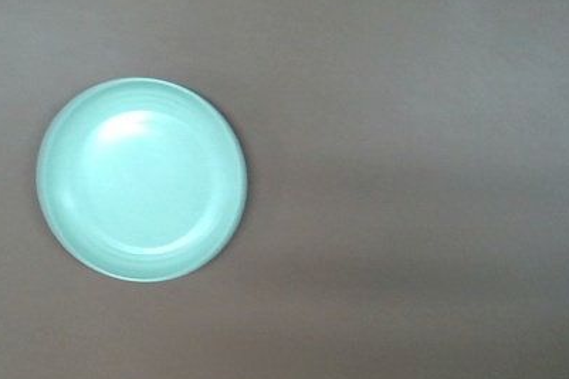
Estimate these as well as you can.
1. how far away is the mint green plate from the camera in this shot
Use cm. A rough figure will do. Spell it out.
Fifty-six centimetres
2. Determine whether the mint green plate is narrower than 30 centimetres. Return a boolean.
True
